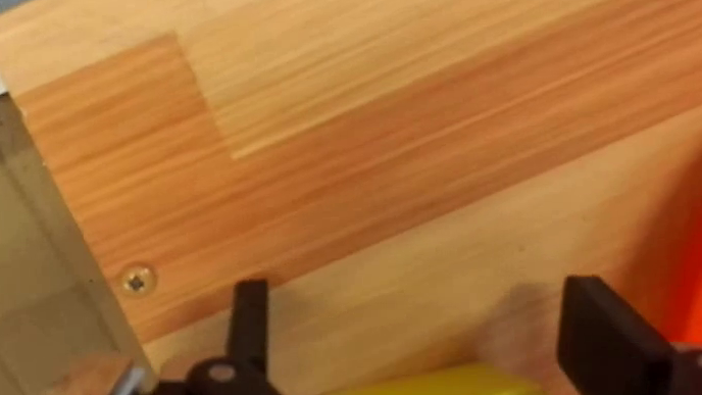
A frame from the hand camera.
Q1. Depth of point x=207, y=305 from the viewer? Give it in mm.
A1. 170 millimeters

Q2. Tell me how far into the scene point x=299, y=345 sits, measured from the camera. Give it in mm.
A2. 177 millimeters

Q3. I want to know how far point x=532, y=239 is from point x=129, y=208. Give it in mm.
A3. 94 millimeters

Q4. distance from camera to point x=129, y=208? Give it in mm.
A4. 161 millimeters

